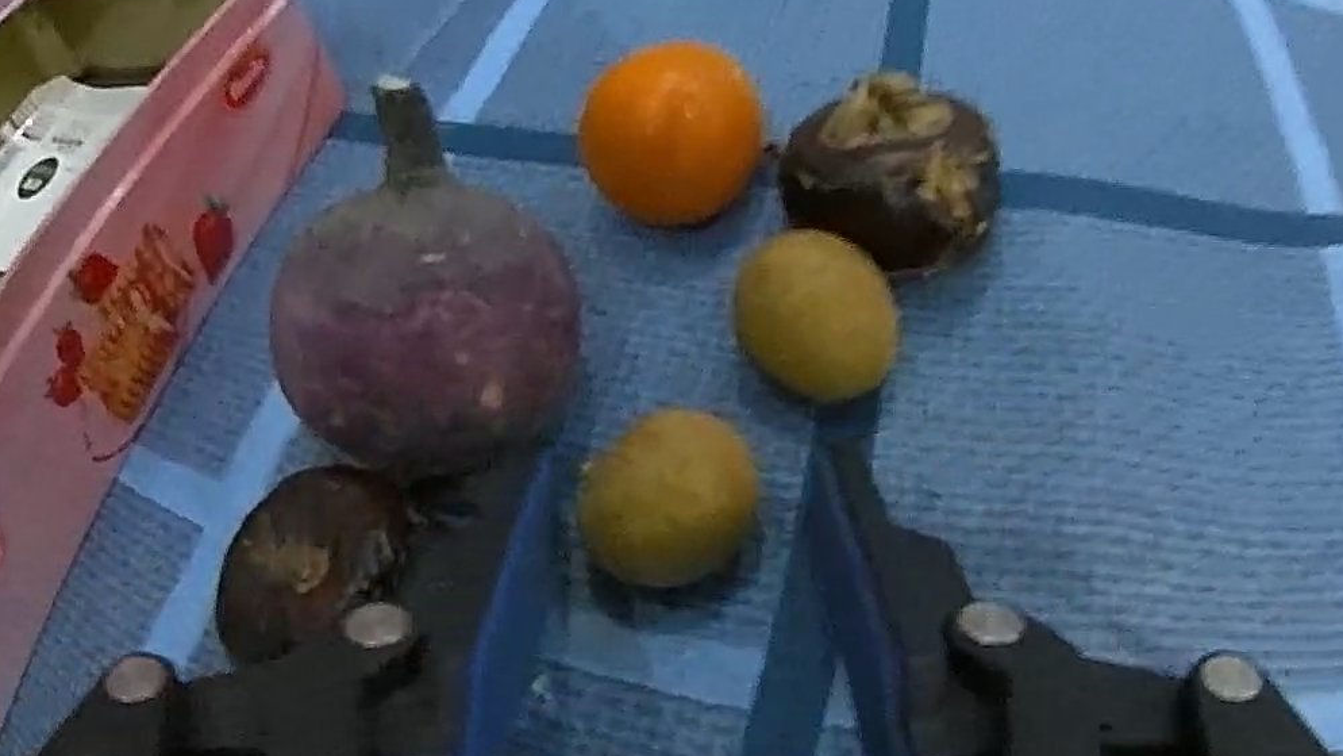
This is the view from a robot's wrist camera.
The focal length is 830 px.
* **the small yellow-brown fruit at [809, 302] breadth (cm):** 2.6
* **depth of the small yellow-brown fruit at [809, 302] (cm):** 12.7
